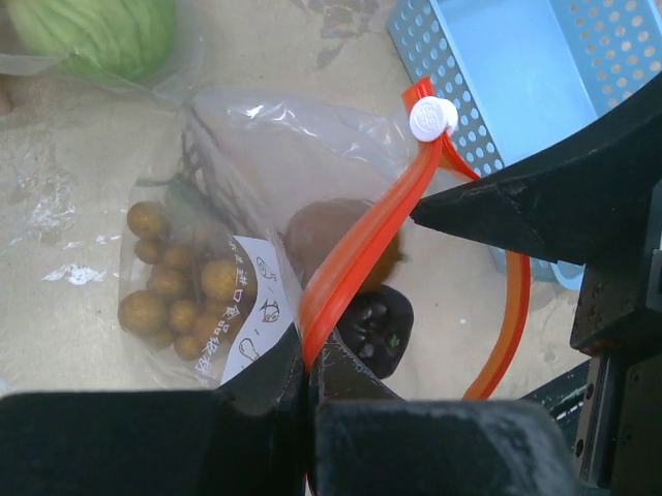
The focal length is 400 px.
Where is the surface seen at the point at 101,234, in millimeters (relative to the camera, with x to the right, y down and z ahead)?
(-181, -14, 308)

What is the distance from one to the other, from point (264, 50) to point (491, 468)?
14.85 inches

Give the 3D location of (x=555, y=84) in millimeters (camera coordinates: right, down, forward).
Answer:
(232, -177, 420)

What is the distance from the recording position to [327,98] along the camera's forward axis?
0.36m

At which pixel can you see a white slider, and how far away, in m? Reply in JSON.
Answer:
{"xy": [433, 119], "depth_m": 0.143}

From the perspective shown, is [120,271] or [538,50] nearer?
[120,271]

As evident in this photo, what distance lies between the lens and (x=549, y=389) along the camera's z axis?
1.335ft

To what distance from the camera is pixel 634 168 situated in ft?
0.40

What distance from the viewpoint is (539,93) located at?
41.5 cm

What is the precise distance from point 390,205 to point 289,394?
0.07 meters

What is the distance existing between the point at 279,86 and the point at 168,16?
0.10 meters

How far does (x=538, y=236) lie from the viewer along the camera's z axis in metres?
0.16

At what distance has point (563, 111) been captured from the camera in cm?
42.1

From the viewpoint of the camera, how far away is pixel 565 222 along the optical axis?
151mm

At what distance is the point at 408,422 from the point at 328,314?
3.18 inches

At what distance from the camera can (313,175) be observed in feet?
1.15

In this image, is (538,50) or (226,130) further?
(538,50)

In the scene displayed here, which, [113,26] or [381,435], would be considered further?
[113,26]

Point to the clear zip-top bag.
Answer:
(238,134)
